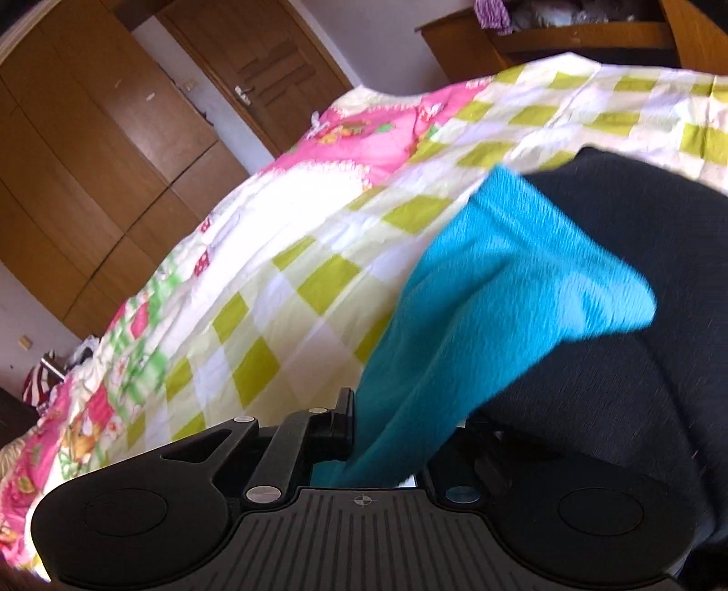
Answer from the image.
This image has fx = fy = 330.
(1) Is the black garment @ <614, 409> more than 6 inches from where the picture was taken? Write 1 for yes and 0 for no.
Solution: 0
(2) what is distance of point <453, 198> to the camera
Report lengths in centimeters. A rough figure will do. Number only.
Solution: 30
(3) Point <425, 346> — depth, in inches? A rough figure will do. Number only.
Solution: 4
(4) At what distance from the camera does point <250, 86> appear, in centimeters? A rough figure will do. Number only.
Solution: 206
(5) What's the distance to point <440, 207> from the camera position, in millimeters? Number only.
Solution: 298
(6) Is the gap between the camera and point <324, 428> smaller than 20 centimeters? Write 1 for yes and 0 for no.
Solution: 1
